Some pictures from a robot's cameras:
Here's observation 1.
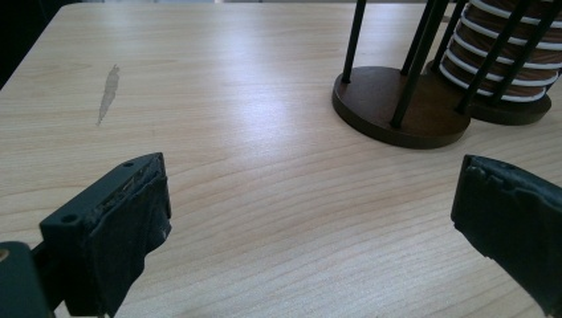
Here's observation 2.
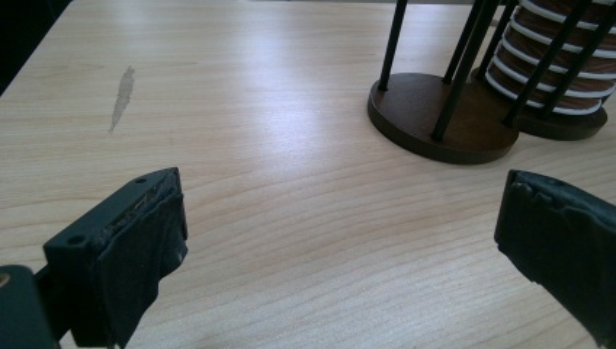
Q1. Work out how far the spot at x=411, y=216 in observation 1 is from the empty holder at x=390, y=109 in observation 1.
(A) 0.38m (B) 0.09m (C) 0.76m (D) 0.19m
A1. (B)

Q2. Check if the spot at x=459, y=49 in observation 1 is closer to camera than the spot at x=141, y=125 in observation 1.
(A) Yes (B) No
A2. (B)

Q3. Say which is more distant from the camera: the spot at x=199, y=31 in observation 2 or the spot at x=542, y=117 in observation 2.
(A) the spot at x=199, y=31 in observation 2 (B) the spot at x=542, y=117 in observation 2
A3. (A)

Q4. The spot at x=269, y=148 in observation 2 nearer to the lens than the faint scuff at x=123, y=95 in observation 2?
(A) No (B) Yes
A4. (B)

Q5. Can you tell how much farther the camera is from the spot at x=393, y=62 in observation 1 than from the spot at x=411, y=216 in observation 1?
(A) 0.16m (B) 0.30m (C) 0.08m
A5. (A)

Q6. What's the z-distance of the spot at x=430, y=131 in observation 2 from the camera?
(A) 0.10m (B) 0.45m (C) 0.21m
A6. (C)

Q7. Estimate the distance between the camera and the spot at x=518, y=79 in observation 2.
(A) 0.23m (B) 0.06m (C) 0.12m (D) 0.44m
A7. (A)

